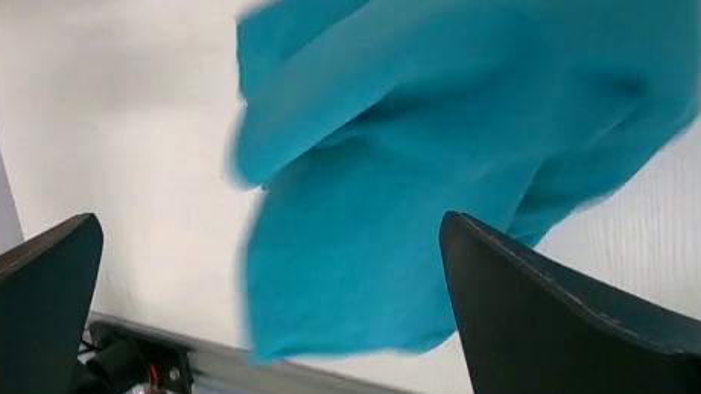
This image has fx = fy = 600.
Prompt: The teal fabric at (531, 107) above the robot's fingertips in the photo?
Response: yes

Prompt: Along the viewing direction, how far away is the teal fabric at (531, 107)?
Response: 32.7 cm

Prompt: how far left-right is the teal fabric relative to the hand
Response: right 14.3 cm

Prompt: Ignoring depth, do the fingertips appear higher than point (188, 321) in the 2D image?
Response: yes

